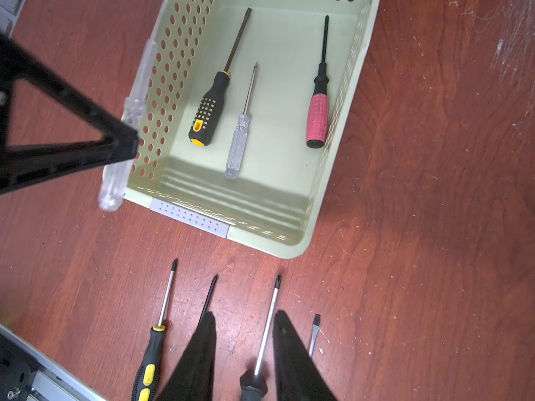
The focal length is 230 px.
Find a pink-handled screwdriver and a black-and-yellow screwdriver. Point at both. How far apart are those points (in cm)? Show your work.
Pink-handled screwdriver: pixel (318, 109), depth ≈ 25.1 cm
Black-and-yellow screwdriver: pixel (211, 106), depth ≈ 27.8 cm
Gap across the image ≈ 12.4 cm
Depth gap = 27.8 − 25.1 = 2.7 cm
Straight-line distance = √(gap across the image² + depth gap²) = √(12.4² + 2.7²) = 12.7 cm
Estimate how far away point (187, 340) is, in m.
0.268
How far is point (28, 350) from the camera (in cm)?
31.7
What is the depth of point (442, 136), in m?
0.239
